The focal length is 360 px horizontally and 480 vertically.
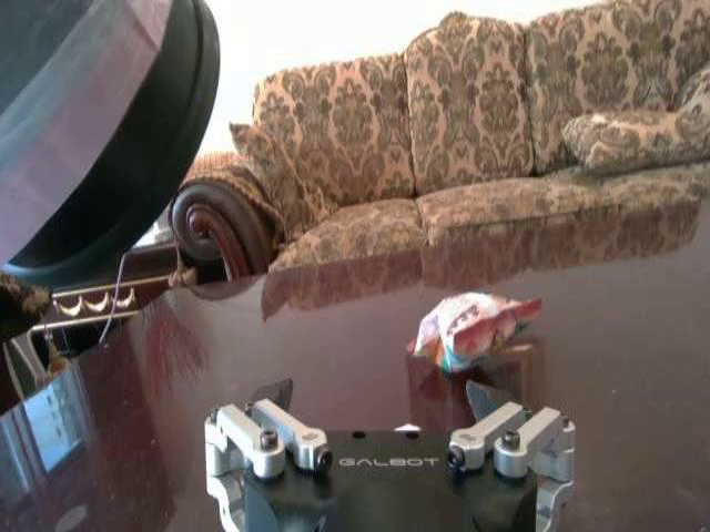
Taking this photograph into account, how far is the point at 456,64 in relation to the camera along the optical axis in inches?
62.99

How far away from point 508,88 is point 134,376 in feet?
5.276

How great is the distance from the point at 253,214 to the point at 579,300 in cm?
100.0

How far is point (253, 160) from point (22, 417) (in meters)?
0.927

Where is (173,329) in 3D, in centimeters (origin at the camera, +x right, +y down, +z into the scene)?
(-31.0, 7.3, 60.5)

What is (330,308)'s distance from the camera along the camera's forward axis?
1.845 ft

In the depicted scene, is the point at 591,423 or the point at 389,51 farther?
the point at 389,51

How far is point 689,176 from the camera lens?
1046 millimetres

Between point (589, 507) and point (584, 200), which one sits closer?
point (589, 507)

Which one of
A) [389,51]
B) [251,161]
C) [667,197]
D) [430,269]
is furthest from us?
[389,51]

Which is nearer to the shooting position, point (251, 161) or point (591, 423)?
point (591, 423)

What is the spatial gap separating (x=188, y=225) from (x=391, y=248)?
668mm

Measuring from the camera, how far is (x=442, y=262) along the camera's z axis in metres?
0.653

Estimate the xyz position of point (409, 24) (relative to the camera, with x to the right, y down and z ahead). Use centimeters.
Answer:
(25.9, -93.1, 180.9)

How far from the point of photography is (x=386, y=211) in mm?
1357

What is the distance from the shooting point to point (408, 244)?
1.121 meters

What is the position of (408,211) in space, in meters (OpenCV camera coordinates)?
(0.187, -0.170, 1.346)

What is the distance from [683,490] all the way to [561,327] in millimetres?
190

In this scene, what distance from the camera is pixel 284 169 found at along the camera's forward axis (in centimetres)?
130.5

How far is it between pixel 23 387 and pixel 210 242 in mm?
541

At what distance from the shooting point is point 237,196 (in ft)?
3.883

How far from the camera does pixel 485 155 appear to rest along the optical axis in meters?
1.579

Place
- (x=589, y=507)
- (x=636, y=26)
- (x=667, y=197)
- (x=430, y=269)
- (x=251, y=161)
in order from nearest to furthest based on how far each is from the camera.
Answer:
(x=589, y=507) < (x=430, y=269) < (x=667, y=197) < (x=251, y=161) < (x=636, y=26)
